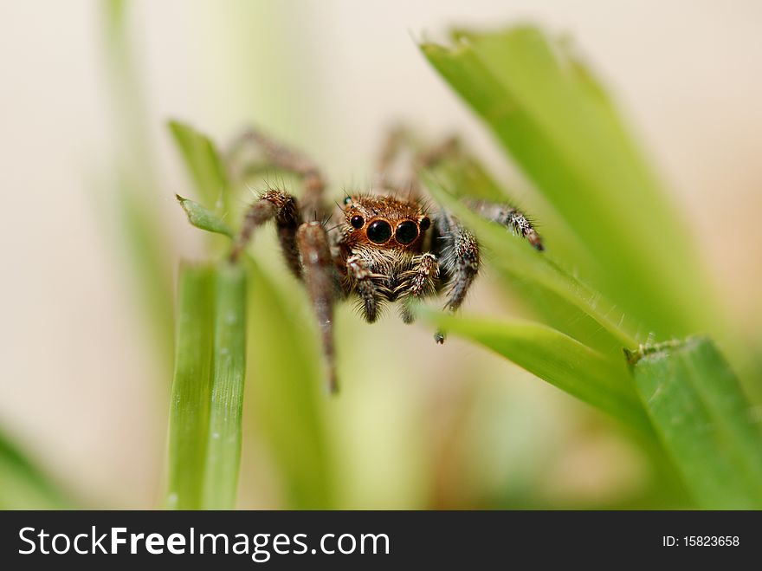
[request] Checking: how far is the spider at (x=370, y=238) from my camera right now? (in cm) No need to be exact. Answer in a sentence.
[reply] From the viewpoint of this photo, the spider at (x=370, y=238) is 3 cm away.
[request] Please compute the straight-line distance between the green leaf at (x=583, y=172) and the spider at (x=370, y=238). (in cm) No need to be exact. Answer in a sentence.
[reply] The direct distance between the green leaf at (x=583, y=172) and the spider at (x=370, y=238) works out to 1 cm.
